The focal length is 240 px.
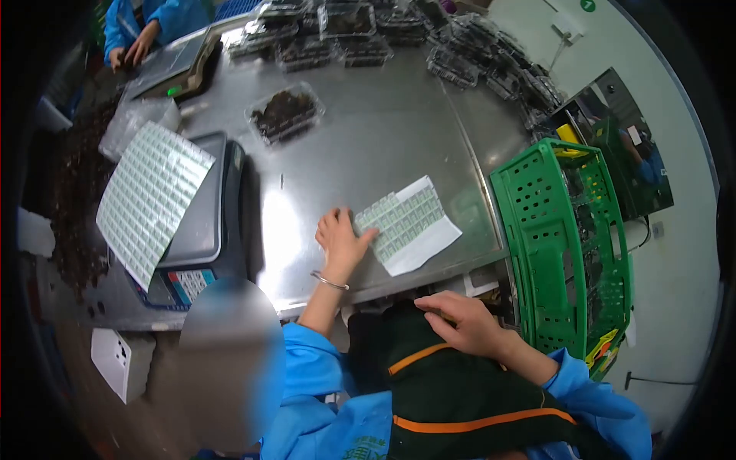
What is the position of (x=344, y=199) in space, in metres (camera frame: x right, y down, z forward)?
(-0.070, -0.060, 0.503)

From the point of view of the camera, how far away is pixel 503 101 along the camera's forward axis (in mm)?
690

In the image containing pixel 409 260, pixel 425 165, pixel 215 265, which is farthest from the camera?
pixel 425 165

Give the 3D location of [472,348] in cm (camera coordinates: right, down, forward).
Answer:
(12.1, 15.4, 25.2)

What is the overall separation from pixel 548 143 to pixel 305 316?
1.829 ft

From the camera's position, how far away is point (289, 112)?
18.31 inches

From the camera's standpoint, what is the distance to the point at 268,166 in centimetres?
48.5

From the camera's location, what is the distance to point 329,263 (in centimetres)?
38.2

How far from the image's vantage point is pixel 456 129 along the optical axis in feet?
1.995

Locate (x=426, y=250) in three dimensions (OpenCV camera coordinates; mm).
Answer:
(107, 50, 505)

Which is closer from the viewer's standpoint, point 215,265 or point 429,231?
point 215,265

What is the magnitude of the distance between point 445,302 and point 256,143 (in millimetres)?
523

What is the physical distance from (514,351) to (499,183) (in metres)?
0.438

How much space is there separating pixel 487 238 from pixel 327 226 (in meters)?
0.403

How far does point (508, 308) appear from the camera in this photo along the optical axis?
0.552 metres

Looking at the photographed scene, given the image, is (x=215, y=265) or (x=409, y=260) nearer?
(x=215, y=265)

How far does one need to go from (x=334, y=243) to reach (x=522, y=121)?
800 mm

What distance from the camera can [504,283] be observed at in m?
0.566

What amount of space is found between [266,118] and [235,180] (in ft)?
0.551

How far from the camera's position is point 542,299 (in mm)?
455

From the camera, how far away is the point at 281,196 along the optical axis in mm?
485

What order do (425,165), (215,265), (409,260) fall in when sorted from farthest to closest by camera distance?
(425,165), (409,260), (215,265)
